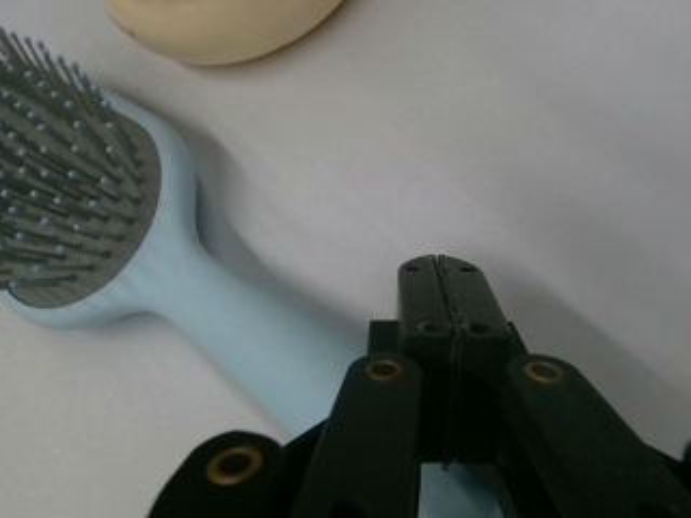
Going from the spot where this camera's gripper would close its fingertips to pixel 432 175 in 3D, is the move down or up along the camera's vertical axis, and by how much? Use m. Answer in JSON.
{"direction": "up", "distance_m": 0.031}

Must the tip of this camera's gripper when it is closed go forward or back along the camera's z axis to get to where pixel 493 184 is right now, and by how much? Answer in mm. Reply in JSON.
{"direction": "forward", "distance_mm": 20}

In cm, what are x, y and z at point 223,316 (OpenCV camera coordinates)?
(-3.4, 1.6, 13.6)

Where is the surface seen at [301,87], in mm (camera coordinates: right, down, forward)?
(-15, -59, 164)

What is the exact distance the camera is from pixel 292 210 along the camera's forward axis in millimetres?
149

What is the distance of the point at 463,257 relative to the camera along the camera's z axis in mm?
127

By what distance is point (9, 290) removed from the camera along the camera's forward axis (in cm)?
15.1

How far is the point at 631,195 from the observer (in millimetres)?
118

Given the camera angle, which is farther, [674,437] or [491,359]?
[674,437]

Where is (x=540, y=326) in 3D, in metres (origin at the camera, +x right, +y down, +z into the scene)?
(0.050, 0.017, 0.115)

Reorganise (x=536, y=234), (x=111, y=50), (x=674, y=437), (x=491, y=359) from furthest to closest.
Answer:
(x=111, y=50) → (x=536, y=234) → (x=674, y=437) → (x=491, y=359)

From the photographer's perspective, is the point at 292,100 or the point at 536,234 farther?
the point at 292,100

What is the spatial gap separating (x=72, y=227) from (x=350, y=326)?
0.285 ft

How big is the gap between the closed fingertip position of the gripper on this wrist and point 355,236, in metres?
0.04

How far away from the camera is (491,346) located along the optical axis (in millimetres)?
68

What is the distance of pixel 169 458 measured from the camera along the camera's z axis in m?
0.13

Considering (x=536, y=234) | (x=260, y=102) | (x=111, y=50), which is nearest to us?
(x=536, y=234)

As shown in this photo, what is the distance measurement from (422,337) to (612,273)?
7.2 centimetres

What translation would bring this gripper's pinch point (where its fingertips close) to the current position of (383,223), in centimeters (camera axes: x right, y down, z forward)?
(-0.8, -1.7, 2.7)

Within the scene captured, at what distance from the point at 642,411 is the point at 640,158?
66 millimetres

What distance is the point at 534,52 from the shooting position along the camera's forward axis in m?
0.14

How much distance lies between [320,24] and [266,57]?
0.90 inches

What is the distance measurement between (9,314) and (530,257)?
0.17 metres

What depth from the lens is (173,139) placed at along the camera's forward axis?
16.0 centimetres

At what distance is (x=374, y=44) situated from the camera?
0.527 feet

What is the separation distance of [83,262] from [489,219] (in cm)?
11.9

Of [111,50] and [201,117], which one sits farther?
[111,50]
